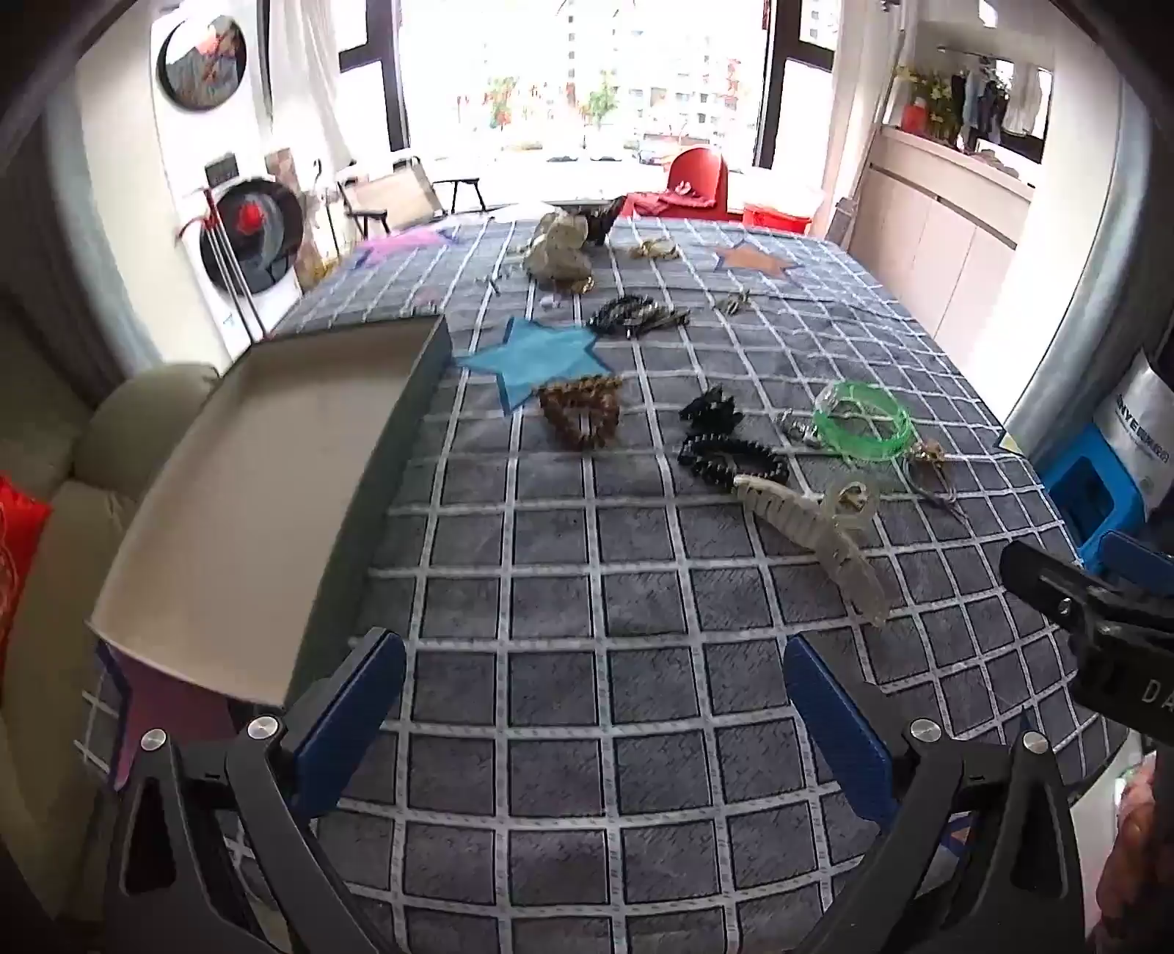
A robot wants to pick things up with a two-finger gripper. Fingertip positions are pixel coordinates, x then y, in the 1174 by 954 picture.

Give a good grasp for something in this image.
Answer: [[919, 437], [930, 473]]

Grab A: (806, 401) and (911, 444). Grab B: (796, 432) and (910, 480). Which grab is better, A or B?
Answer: A

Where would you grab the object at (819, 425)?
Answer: [[805, 399], [911, 454]]

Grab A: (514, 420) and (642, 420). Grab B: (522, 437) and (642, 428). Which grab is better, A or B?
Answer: A

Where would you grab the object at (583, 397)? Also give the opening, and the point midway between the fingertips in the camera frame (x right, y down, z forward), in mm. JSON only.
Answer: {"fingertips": [[526, 413], [632, 418]], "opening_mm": 71, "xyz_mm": [-9, -58, 297]}

